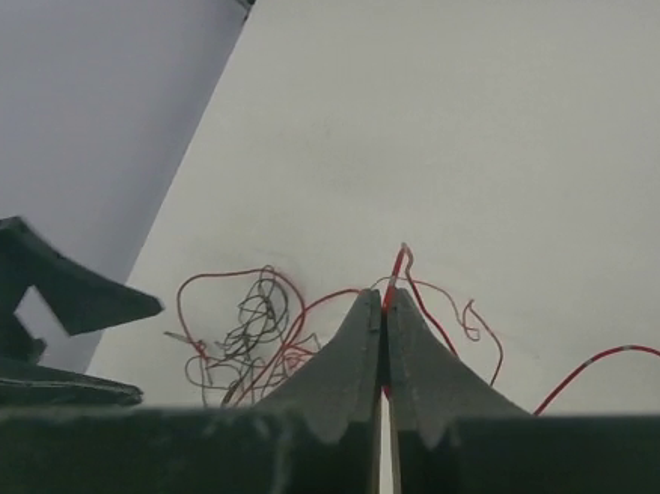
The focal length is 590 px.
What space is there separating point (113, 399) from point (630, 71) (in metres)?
0.48

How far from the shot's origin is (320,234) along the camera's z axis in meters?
0.67

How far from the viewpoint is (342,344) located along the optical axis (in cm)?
10.6

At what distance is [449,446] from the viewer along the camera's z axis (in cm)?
3.5

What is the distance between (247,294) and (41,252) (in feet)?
0.97

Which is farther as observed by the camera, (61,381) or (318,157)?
(318,157)

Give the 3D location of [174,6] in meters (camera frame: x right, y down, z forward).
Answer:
(-0.236, -0.366, 0.909)

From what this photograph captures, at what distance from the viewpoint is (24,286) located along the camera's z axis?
0.44 m

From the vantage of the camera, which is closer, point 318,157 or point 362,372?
point 362,372

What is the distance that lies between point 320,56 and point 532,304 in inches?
17.96

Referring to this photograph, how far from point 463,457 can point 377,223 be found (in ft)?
1.93

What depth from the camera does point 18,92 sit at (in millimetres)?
796

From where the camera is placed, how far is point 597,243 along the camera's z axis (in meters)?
0.46

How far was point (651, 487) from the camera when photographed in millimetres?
29

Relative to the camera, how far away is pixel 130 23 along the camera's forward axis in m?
0.87

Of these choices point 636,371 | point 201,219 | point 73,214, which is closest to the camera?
point 636,371

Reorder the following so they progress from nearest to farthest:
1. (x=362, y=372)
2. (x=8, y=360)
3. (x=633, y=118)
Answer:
(x=362, y=372) → (x=8, y=360) → (x=633, y=118)

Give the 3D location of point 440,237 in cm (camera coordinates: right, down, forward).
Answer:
(10.8, -1.0, 56.3)

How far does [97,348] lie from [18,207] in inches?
8.71

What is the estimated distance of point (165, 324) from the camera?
79.1cm

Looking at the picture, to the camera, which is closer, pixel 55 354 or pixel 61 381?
pixel 61 381

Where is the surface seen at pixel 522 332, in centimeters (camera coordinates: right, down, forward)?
(16.1, 7.1, 48.1)

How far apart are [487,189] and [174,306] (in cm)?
44.8
